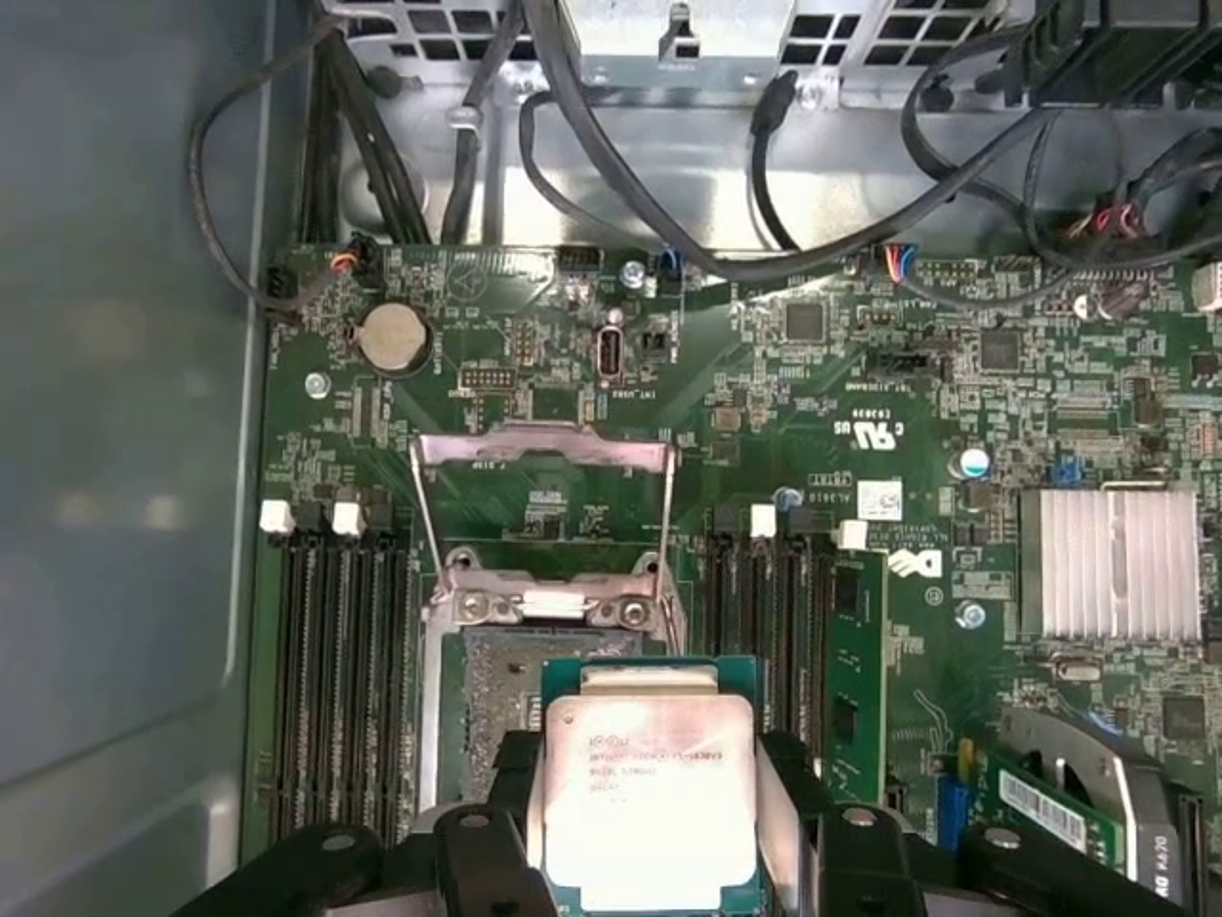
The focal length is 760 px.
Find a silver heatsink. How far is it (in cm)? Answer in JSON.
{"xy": [1110, 554], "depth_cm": 20.8}
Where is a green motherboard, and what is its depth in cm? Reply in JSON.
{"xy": [816, 405], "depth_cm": 22.5}
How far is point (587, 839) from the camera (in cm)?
15.4
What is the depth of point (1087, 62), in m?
0.166
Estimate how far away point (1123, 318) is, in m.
0.224
